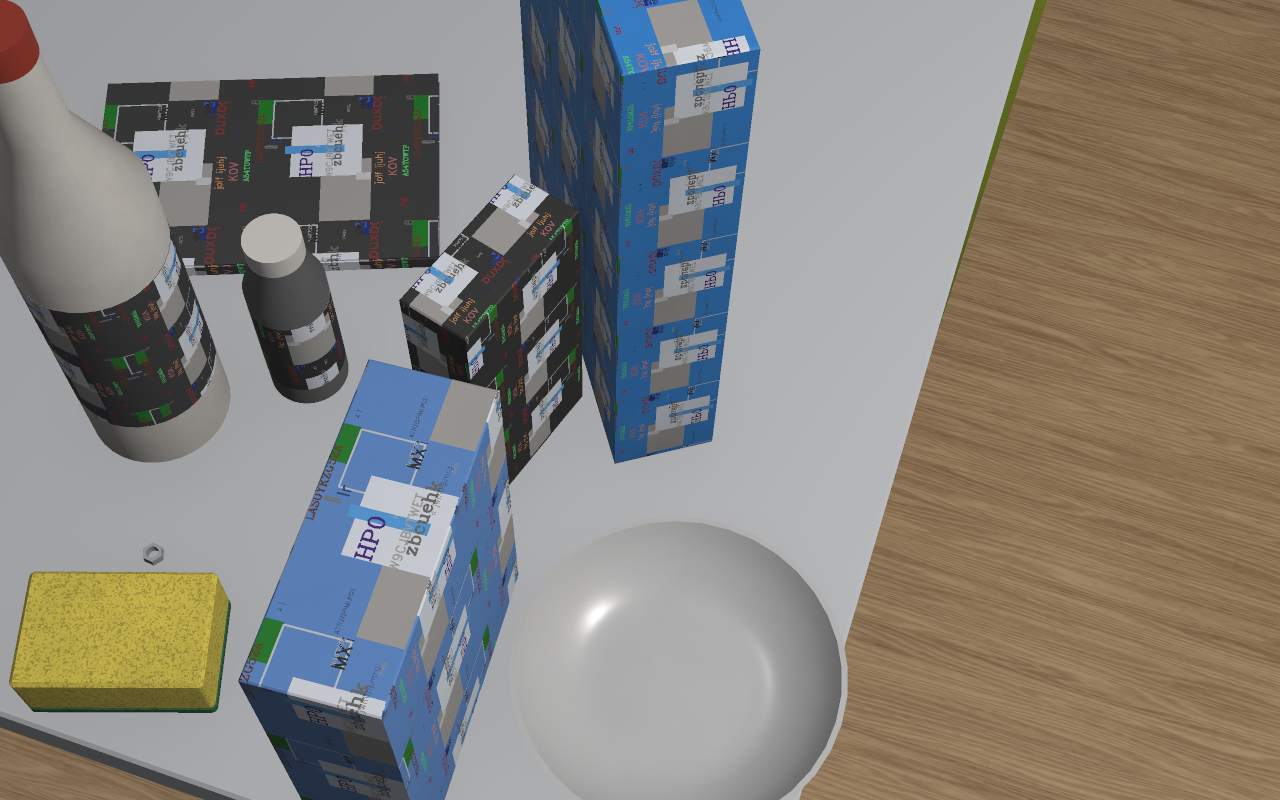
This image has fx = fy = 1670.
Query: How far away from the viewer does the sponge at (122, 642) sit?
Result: Approximately 81.4 cm.
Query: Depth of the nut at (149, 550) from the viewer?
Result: Approximately 87.8 cm.
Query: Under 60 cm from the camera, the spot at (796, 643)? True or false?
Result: False.
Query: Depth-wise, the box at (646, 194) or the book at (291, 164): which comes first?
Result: The box.
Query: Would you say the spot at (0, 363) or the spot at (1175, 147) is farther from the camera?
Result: The spot at (1175, 147).
